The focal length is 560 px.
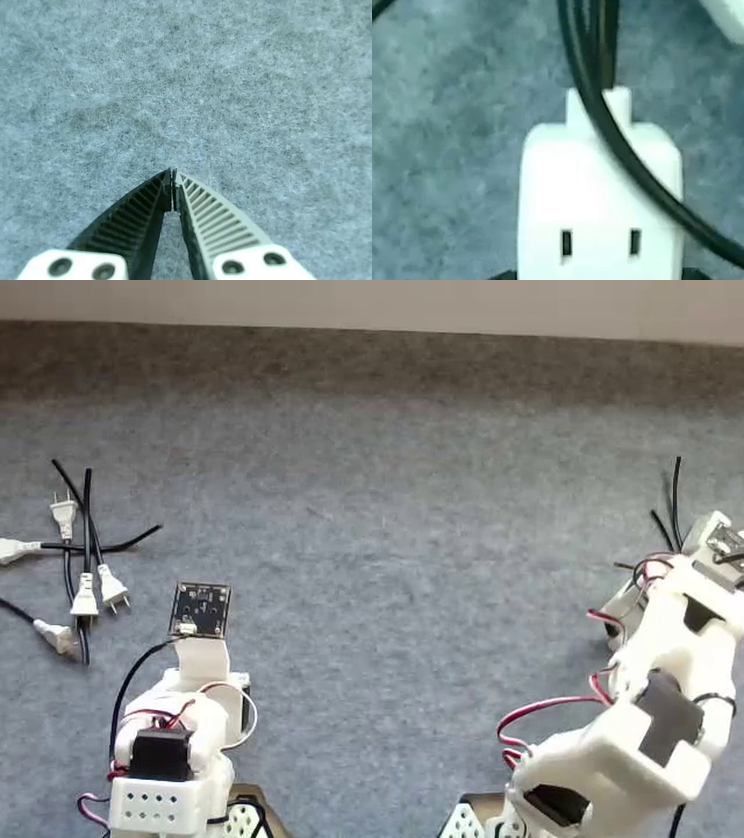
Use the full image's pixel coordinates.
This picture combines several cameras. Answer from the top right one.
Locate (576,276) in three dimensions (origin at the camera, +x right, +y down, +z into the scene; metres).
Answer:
(0.004, 0.027, 0.107)

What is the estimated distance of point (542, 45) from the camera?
0.382 feet

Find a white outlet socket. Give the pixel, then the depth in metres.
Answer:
(598, 212), 0.106 metres

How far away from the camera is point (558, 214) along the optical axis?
0.11 meters

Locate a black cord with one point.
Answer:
(652, 195)

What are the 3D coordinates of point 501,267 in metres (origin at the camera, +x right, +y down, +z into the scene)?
(-0.013, 0.029, 0.127)

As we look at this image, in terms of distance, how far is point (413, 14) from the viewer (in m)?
0.12

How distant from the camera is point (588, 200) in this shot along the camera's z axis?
10.7 centimetres

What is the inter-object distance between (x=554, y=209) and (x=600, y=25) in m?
0.04

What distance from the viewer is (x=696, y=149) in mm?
118

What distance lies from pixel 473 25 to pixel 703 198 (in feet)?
0.20

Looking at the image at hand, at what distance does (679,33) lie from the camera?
0.11 m

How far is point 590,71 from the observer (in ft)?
0.34

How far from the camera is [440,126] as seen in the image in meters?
0.12

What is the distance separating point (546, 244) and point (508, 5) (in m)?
0.05

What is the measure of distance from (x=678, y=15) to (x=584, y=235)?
0.156ft
